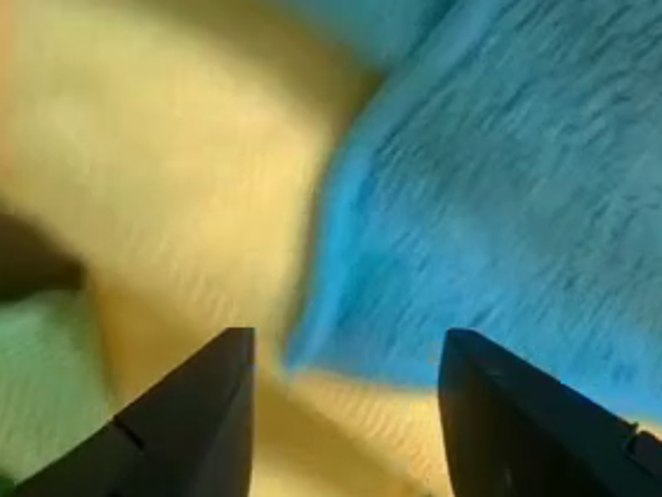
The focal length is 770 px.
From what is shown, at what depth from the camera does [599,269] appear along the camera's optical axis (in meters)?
0.14

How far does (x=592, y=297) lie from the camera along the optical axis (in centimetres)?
15.0

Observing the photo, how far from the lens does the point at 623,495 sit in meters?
0.06

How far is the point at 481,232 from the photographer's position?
0.13 m

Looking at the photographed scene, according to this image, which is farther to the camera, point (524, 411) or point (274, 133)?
point (274, 133)

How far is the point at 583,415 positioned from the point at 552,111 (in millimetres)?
57

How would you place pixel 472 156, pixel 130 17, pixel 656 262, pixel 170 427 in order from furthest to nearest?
pixel 656 262, pixel 472 156, pixel 130 17, pixel 170 427

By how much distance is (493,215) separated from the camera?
0.13 metres

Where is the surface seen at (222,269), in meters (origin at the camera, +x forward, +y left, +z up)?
(0.122, 0.018, -0.003)

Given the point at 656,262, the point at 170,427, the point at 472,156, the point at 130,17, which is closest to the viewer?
the point at 170,427

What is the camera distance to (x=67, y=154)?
0.11m

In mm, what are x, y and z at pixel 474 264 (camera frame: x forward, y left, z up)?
(136, -25, -3)

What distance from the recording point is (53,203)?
11.2 centimetres

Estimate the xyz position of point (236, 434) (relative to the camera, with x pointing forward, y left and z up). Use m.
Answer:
(0.083, 0.010, -0.020)

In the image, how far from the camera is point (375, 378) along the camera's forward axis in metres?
0.14

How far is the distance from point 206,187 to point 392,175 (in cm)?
2.9

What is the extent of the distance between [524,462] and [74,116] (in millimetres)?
74

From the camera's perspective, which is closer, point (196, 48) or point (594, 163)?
point (196, 48)

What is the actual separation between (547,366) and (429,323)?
0.111ft

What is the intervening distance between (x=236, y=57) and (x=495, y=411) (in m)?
0.06

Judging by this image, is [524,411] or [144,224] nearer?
[524,411]

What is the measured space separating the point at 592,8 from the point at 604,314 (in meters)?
0.07

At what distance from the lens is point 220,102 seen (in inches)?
4.31
